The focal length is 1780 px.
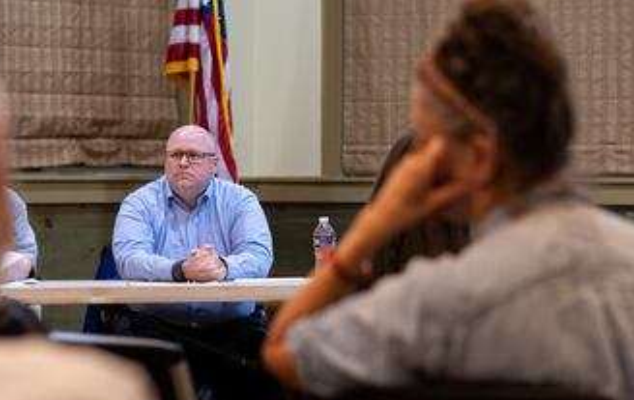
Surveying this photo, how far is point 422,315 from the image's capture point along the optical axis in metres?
2.25

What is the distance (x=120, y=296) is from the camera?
230 inches

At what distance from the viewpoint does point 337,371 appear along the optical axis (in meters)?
2.30

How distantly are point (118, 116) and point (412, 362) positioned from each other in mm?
6745

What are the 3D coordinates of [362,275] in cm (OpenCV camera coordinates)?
(6, 11, 253)

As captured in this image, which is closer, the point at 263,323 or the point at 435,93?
the point at 435,93

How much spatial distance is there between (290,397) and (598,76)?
617 centimetres

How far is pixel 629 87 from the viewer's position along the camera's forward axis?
8.94m

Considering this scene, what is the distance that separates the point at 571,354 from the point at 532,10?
449 millimetres

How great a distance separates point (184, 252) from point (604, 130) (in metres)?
3.09

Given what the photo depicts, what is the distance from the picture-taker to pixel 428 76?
92.0 inches

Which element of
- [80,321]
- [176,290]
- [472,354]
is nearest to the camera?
[472,354]

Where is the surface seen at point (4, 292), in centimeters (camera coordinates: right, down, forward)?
(-101, 30, 578)

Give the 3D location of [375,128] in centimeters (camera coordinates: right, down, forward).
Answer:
(32, -38, 951)

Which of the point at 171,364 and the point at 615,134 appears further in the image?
the point at 615,134

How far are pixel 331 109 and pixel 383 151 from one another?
370mm

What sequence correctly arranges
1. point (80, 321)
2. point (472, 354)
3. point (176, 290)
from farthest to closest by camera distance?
point (80, 321) → point (176, 290) → point (472, 354)

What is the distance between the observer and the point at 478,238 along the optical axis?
7.69 ft

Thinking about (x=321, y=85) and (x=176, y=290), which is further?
(x=321, y=85)

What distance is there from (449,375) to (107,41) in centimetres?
675

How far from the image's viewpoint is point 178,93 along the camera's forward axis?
916cm

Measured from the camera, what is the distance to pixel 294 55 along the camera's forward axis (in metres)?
9.55

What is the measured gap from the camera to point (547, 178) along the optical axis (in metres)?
2.32
